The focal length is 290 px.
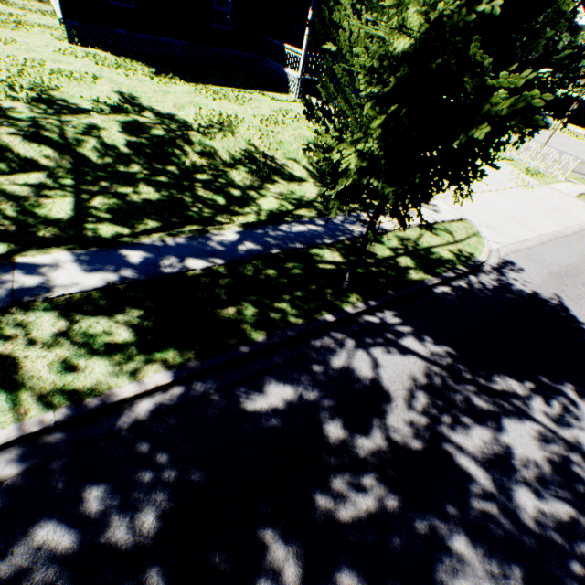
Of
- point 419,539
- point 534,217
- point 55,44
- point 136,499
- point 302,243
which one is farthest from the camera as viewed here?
point 55,44

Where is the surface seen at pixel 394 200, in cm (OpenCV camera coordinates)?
(123, -111, 354)

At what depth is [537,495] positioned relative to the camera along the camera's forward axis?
4039 millimetres

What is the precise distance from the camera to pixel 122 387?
152 inches

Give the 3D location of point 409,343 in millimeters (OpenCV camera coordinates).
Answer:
(2243, 976, 5629)

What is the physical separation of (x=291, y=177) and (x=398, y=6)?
7433mm

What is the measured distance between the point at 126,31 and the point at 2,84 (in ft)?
29.8

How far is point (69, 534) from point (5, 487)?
86cm

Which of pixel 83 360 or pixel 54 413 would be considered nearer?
pixel 54 413

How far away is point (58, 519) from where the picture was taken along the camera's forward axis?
292 cm

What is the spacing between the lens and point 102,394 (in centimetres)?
374

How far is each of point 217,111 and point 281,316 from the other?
9782 mm

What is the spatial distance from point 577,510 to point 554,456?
0.70m

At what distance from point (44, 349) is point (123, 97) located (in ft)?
32.4

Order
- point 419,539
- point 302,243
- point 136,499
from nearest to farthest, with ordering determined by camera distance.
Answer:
1. point 136,499
2. point 419,539
3. point 302,243

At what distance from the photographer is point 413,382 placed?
16.4ft

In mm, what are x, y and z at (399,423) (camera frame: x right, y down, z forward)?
(1615, 1972, 4398)

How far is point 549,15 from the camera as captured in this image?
2572 millimetres

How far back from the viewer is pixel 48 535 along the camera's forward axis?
2.83 m

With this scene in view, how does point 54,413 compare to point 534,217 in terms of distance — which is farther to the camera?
point 534,217

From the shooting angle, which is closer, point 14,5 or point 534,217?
point 534,217

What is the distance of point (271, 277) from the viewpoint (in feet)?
19.7

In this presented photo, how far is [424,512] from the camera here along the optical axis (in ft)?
11.9
